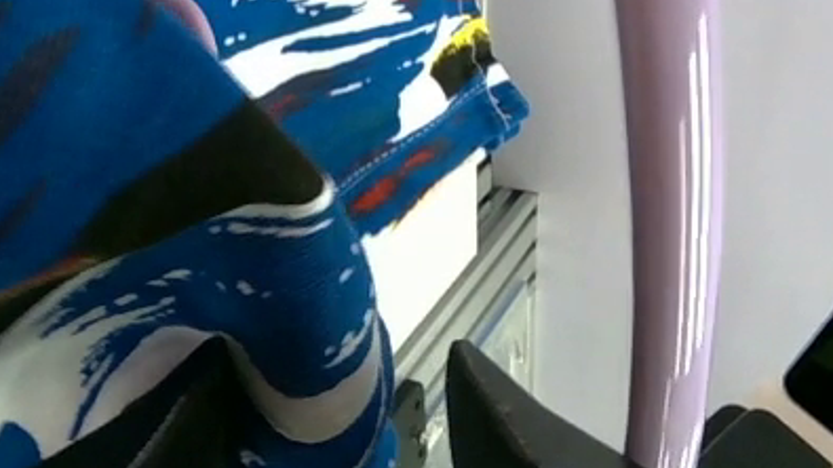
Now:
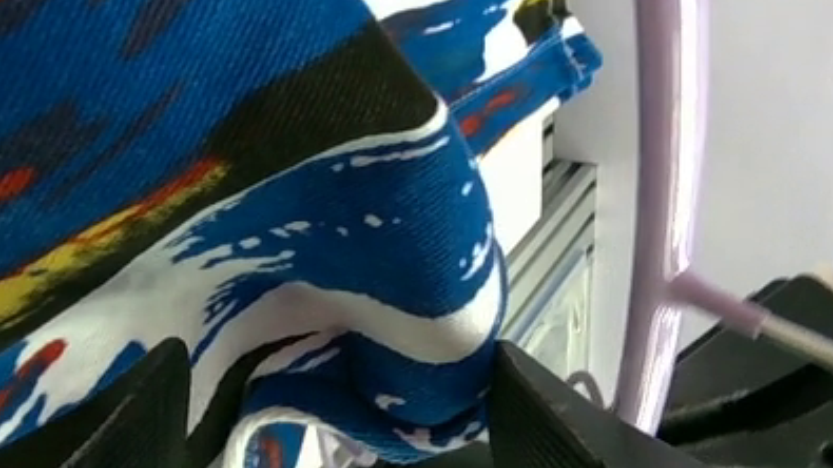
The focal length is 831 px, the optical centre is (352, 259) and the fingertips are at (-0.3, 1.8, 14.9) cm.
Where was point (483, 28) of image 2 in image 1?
[398, 85]
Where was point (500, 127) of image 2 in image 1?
[418, 188]
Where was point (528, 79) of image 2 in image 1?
[449, 133]
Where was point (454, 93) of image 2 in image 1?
[365, 156]
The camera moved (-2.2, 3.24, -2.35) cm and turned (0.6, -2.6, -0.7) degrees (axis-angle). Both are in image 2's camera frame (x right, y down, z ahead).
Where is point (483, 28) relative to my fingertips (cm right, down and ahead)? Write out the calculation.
In image 1: (398, 85)
Lens distortion: small
With the camera's turn undone = (398, 85) rotated by (-0.6, 2.6, 0.7) degrees = (438, 94)
Shift in y = 94 - 28 = 66 px
Pixels from centre = 94 - 259 = -165 px
Depth = (focal length · move down - pixels from centre · move ahead) / shift = (831 · 3.24 - (-165) · (-2.35)) / 66 = (2692.44 - 387.75) / 66 = 2304.69 / 66 = 34.9 cm
Right of the camera = (x - centre x) · depth / focal length = (483 - 352) · 34.9 / 831 = 5.5 cm
Down from the camera = (y - centre y) · depth / focal length = (28 - 259) · 34.9 / 831 = -9.7 cm
Offset = (right, down, depth) - fingertips = (5.5, -9.7, 34.9) - (-0.3, 1.8, 14.9) = (5.8, -11.5, 20.0) cm
If I closed now, would that point be between the fingertips? no
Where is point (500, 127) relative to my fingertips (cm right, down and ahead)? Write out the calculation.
In image 1: (418, 188)
Lens distortion: small
With the camera's turn undone = (418, 188) rotated by (-0.6, 2.6, 0.7) degrees = (457, 197)
Shift in y = 197 - 127 = 70 px
Pixels from centre = 197 - 259 = -62 px
Depth = (focal length · move down - pixels from centre · move ahead) / shift = (831 · 3.24 - (-62) · (-2.35)) / 70 = (2692.44 - 145.7) / 70 = 2546.74 / 70 = 36.4 cm
Right of the camera = (x - centre x) · depth / focal length = (500 - 352) · 36.4 / 831 = 6.5 cm
Down from the camera = (y - centre y) · depth / focal length = (127 - 259) · 36.4 / 831 = -5.8 cm
Offset = (right, down, depth) - fingertips = (6.5, -5.8, 36.4) - (-0.3, 1.8, 14.9) = (6.8, -7.6, 21.5) cm
If I closed now, would that point be between the fingertips? no
